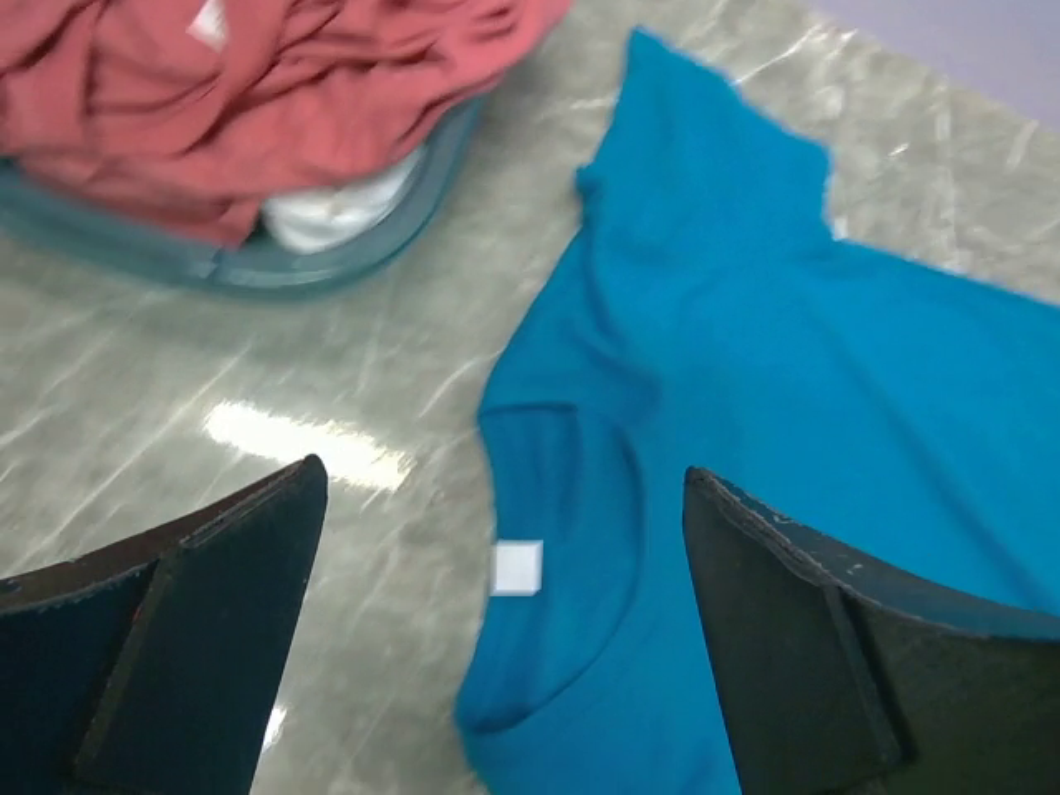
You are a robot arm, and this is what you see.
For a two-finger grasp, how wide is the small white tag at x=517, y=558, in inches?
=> About 1.0 inches across.
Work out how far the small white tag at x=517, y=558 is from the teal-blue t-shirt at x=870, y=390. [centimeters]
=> They're about 26.4 centimeters apart.
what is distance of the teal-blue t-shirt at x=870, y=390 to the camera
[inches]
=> I'd estimate 16.8 inches.
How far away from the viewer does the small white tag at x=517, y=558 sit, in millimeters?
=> It's about 338 millimeters away.
